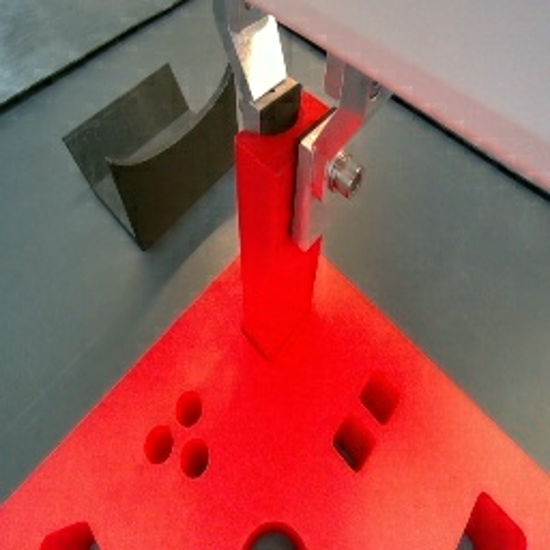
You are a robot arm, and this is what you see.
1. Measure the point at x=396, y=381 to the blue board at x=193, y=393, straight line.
I can't tell, because I don't see any blue board.
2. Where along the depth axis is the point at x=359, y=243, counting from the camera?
about 11.5 inches
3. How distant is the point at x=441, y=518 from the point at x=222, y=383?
about 4.8 inches
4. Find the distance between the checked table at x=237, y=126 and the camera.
I can't see the checked table here.
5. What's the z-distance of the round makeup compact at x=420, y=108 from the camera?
I can't see the round makeup compact here.
